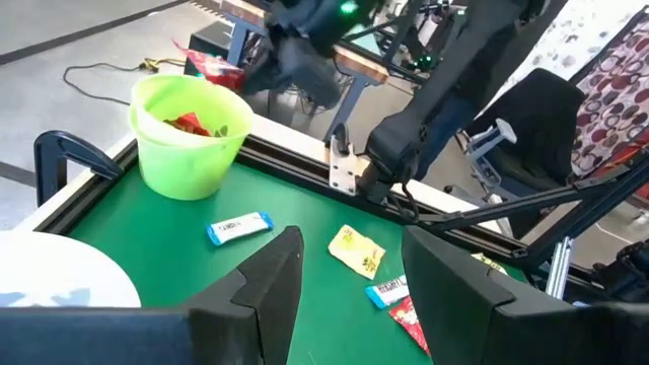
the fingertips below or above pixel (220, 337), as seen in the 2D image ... above
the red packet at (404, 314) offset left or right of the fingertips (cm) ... 9.2 to the right
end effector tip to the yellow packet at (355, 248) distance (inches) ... 15.6
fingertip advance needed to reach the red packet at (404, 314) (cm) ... 25.4
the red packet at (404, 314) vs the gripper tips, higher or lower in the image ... lower
